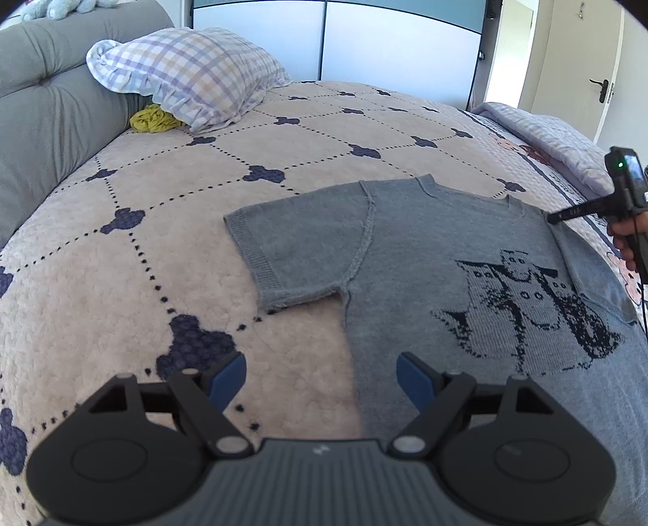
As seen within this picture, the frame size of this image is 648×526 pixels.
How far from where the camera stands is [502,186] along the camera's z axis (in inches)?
19.67

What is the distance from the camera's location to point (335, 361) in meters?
0.211

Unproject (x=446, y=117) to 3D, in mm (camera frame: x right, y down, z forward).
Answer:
(423, -562, 841)

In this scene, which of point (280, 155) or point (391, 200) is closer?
point (391, 200)

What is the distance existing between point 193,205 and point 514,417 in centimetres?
36.9

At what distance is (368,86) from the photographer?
1049 mm

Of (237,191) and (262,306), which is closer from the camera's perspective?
(262,306)

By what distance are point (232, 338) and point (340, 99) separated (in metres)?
0.888

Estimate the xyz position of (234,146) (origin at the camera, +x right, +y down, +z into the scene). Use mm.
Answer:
(-156, -250, 494)

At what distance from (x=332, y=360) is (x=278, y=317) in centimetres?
5.6

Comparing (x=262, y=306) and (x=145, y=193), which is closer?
(x=262, y=306)

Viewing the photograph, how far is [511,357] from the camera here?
0.687 feet

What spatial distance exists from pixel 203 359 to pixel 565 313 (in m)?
0.357

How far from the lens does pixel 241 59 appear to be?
0.633 m

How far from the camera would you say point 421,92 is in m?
1.389

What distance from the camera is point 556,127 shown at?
87.6 cm

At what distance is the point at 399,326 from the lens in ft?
0.737
